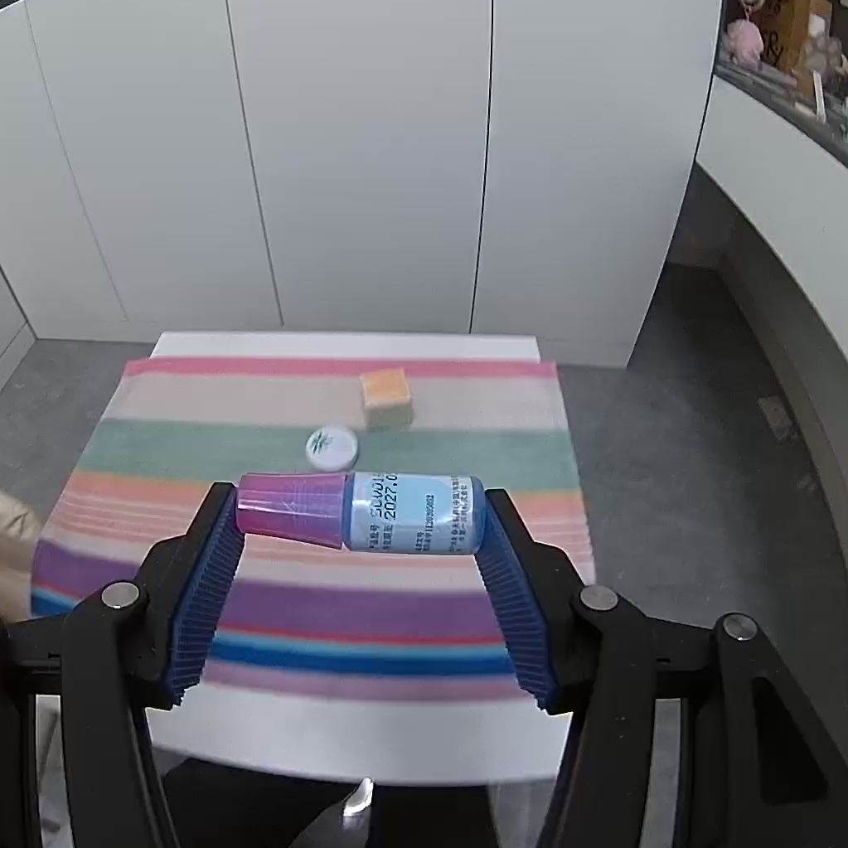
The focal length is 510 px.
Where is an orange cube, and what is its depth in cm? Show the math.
Pixel: (386, 399)
Opposite edges: (384, 370), (390, 426)
Size in pixels = √((390 − 384)² + (426 − 370)²) = 56 px
Real size ≈ 6.4 cm
Depth = focal length × real size ÷ size in pixels = 510 × 6.4 ÷ 56 = 58.3 cm
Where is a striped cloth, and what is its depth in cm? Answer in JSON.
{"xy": [317, 573], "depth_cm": 46.8}
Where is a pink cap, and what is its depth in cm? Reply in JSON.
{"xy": [293, 510], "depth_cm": 11.0}
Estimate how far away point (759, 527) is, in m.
0.85
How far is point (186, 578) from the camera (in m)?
0.08
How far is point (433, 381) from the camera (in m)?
0.64
